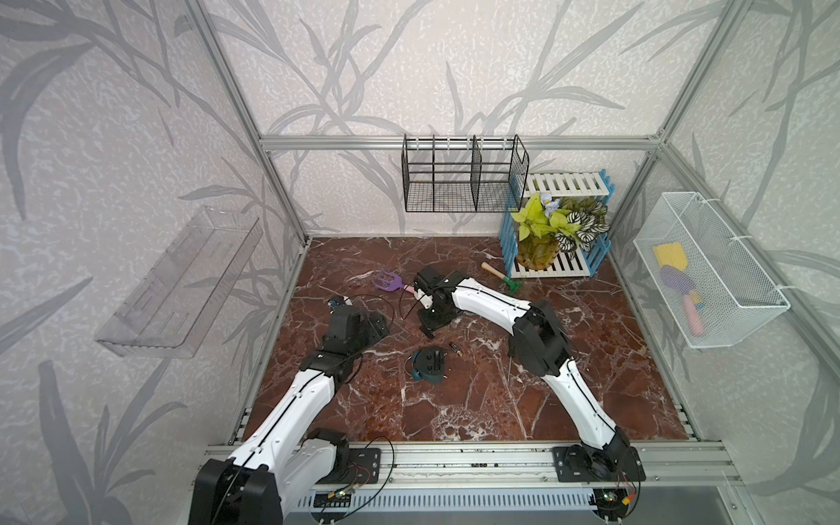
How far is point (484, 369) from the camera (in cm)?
90.4
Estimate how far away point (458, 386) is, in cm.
87.6
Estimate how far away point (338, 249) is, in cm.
119.7
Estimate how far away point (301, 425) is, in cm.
50.3
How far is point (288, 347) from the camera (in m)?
0.948
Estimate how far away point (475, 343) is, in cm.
95.3
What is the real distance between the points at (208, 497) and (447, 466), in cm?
51.6
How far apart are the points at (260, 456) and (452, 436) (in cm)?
48.6
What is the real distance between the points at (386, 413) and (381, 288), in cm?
39.9
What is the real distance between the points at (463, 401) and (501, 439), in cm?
12.6
